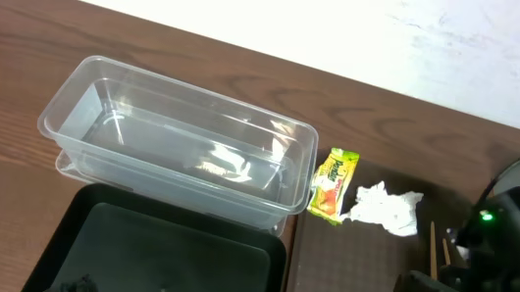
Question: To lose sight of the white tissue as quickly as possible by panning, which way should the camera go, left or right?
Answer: left

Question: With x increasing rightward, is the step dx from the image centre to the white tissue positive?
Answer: yes

